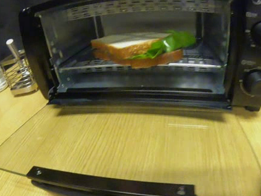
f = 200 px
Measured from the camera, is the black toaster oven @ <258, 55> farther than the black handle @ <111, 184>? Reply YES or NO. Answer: YES.
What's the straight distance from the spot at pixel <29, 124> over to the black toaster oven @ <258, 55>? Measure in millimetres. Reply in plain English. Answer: In the real scene, the spot at pixel <29, 124> and the black toaster oven @ <258, 55> are separated by 334 millimeters, point to point.
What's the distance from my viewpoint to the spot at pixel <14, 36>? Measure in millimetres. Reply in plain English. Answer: Measured from the camera, the spot at pixel <14, 36> is 736 millimeters away.
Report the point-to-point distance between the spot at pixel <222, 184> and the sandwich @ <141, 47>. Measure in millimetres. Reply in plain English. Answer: The distance of the spot at pixel <222, 184> from the sandwich @ <141, 47> is about 191 millimeters.
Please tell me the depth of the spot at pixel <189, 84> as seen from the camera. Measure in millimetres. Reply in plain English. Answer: Measured from the camera, the spot at pixel <189, 84> is 261 millimeters away.
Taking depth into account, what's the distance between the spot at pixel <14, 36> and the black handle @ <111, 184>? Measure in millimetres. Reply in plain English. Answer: The 3D distance between the spot at pixel <14, 36> and the black handle @ <111, 184> comes to 885 millimeters.
